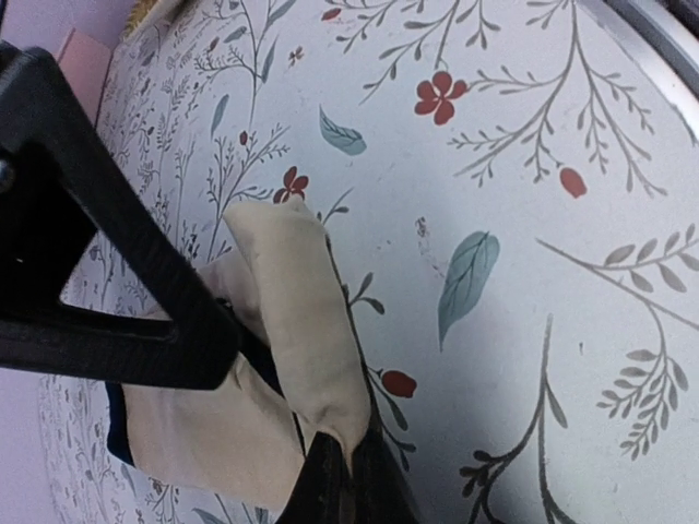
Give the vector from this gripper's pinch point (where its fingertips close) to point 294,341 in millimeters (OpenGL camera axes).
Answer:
(-14, 30, -2)

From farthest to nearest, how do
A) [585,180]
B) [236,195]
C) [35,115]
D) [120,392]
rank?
1. [120,392]
2. [236,195]
3. [585,180]
4. [35,115]

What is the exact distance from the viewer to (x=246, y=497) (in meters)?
0.120

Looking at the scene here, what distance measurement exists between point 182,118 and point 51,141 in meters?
0.175

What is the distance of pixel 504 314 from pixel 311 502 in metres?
0.061

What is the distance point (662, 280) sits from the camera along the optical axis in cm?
6.3

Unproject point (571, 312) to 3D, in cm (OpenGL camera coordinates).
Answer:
(5.2, -1.3, -7.5)

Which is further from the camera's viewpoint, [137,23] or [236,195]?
[137,23]

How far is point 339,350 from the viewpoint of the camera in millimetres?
100

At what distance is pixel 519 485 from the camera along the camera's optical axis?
0.073 m

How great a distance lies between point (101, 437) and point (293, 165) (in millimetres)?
255

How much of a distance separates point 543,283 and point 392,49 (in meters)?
0.095

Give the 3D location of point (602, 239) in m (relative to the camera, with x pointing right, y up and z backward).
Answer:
(0.060, 0.004, -0.073)

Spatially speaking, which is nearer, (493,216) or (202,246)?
(493,216)

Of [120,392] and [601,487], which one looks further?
[120,392]

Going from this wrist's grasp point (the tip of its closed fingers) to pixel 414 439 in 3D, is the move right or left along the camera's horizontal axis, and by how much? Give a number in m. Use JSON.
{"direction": "right", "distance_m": 0.018}

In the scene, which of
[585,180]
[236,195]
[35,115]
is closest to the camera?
[35,115]

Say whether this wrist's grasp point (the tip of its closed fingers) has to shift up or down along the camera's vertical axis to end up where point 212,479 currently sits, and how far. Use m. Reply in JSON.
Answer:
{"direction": "down", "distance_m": 0.042}

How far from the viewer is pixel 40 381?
39.2 centimetres

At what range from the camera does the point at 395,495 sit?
6.2cm

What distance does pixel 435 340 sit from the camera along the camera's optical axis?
0.094m

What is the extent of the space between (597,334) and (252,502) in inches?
5.10

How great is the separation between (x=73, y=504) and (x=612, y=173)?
1.683 feet

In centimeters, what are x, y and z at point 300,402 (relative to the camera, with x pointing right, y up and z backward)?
(-1.2, -3.8, -9.2)

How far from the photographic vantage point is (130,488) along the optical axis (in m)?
0.184

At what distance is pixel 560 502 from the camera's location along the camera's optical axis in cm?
6.6

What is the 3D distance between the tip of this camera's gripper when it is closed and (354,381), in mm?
18
